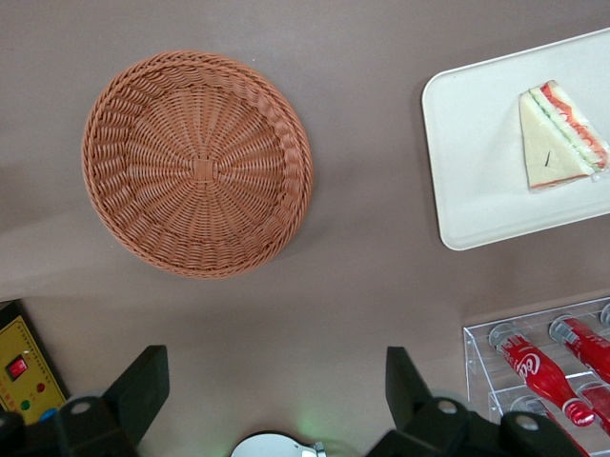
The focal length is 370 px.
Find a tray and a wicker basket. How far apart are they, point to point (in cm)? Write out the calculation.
Tray: pixel (486, 204), depth ≈ 56.2 cm
Wicker basket: pixel (197, 168), depth ≈ 50.8 cm
Offset in the image plane ≈ 42.6 cm
Depth offset = 56.2 - 50.8 = 5.4 cm
Straight-line distance = √(offset in the image plane² + depth offset²) = √(42.6² + 5.4²) = 42.9 cm
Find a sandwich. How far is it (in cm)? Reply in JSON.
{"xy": [564, 148], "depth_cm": 46.4}
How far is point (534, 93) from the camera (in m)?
0.505
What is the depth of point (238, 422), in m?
0.685
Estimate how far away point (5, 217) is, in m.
0.534
